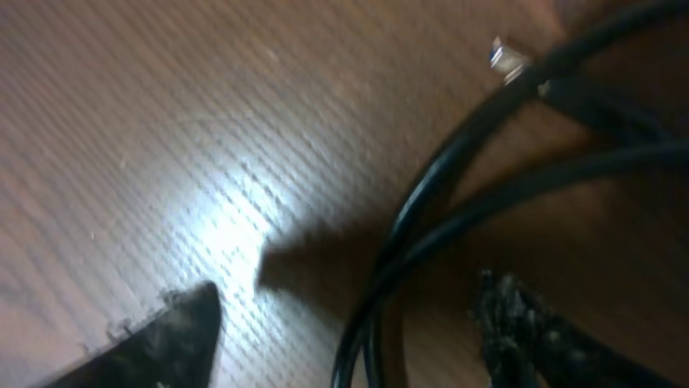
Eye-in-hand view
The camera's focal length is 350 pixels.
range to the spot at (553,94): 86 millimetres.
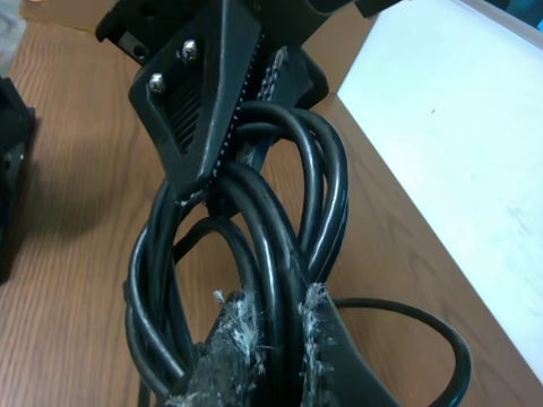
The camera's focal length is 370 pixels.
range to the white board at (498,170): 657 millimetres.
